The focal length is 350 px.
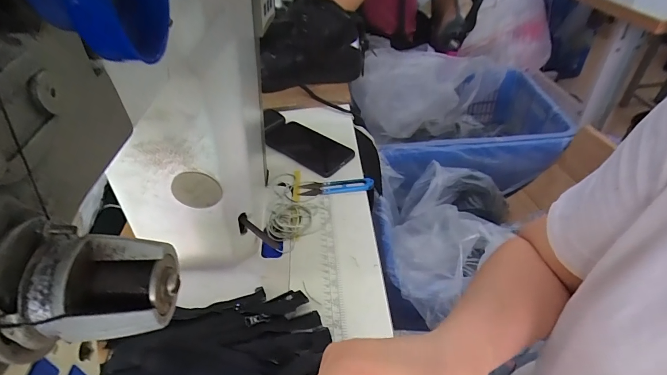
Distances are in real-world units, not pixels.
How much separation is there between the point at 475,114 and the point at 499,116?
0.090 meters

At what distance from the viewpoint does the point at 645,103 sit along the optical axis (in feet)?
6.998

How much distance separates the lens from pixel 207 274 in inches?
16.66

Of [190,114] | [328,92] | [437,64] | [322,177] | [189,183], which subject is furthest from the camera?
[437,64]

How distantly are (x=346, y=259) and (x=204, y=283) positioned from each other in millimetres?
176

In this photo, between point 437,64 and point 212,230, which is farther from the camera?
point 437,64

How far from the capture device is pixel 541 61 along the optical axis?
1938 mm

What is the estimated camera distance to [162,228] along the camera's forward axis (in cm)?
38.0

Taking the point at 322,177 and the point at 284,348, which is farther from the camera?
the point at 322,177

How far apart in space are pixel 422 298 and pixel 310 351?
0.975 ft

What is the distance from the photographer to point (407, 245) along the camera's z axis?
2.197ft

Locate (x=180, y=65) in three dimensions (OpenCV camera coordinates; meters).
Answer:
(-0.109, -0.088, 0.248)

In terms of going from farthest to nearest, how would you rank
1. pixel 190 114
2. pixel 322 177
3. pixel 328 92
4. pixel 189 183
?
1. pixel 328 92
2. pixel 322 177
3. pixel 189 183
4. pixel 190 114

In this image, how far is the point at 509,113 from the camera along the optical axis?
1.328 metres

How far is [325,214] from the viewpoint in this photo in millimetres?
504

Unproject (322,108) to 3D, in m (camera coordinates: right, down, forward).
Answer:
(-0.023, -0.170, 0.749)

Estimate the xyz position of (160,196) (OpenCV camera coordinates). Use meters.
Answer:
(-0.172, 0.009, 0.344)

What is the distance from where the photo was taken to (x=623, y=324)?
21.6cm

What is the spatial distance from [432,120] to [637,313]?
1018 millimetres

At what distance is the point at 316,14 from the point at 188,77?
0.540m

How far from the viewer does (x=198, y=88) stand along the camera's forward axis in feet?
0.871

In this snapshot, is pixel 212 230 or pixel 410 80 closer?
pixel 212 230

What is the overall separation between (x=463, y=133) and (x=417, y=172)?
337 millimetres
